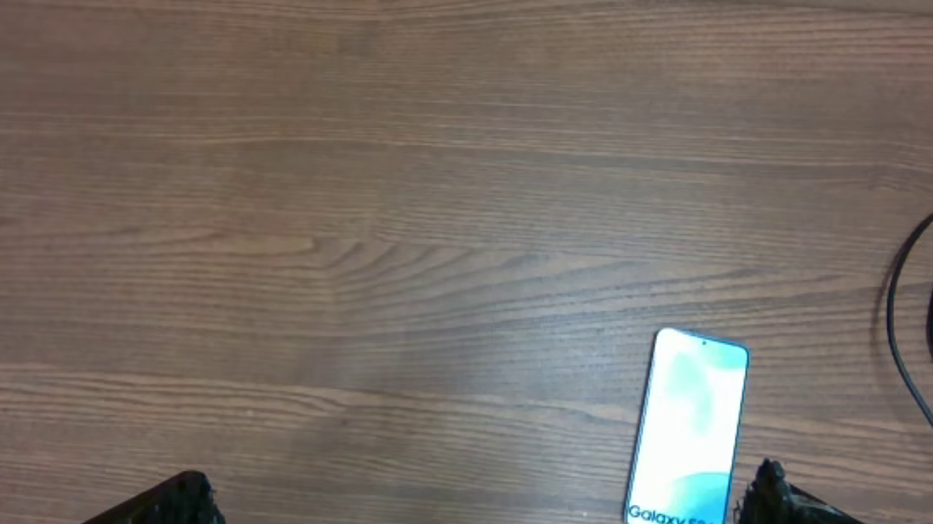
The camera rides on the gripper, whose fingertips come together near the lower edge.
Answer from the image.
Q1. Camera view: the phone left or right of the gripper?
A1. right

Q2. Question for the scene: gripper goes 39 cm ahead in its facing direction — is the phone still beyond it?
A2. no

